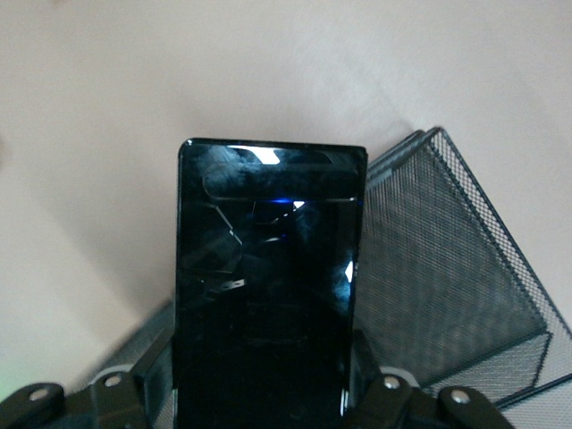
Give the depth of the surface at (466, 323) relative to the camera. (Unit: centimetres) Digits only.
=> 35.4
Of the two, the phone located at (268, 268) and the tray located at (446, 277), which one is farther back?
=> tray
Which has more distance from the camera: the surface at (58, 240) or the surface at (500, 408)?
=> surface at (58, 240)
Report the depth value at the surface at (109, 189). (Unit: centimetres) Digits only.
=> 37.7
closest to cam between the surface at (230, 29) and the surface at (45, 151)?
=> surface at (230, 29)
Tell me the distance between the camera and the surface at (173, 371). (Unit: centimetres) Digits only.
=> 14.6
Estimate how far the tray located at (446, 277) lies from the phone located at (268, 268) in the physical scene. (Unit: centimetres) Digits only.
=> 27.3
